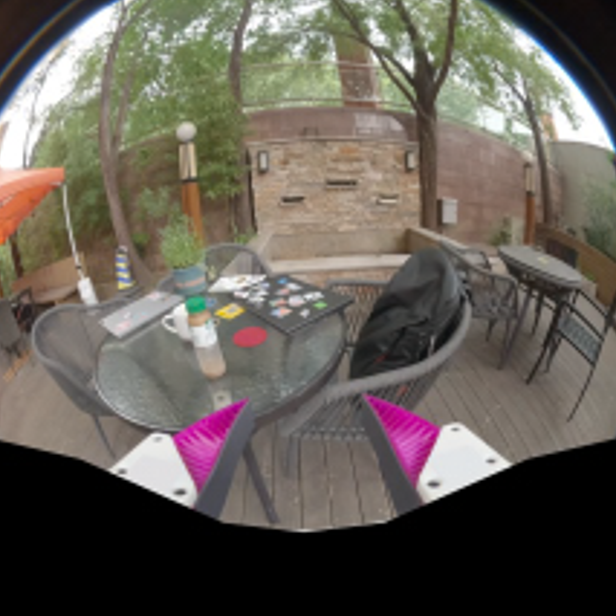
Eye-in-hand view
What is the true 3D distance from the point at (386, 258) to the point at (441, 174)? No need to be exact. About 255 centimetres apart.
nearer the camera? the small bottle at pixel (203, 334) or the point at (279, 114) The small bottle at pixel (203, 334), I think.
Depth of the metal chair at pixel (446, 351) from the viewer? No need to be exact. 50 centimetres, roughly.
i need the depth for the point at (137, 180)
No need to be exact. About 301 centimetres.
